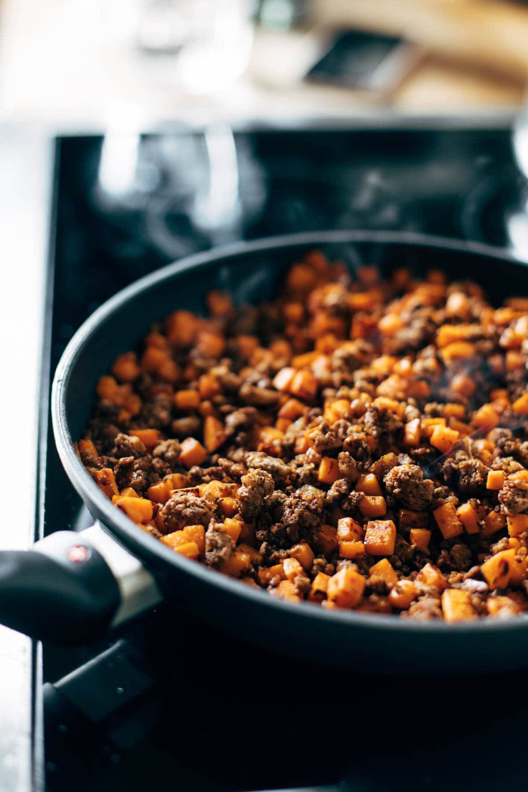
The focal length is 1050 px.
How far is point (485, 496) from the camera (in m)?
0.576
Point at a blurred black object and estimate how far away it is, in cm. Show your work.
Pixel: (365, 61)
Edge pixels: (311, 67), (419, 55)
Size in the image = sqrt((419 - 311)^2 + (67 - 55)^2) = 109 px
Real size: about 9.5 cm
Distance = focal length * real size / size in the image = 1050 * 9.5 / 109 = 91.5 cm
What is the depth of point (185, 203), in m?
0.781
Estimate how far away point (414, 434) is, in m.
0.584
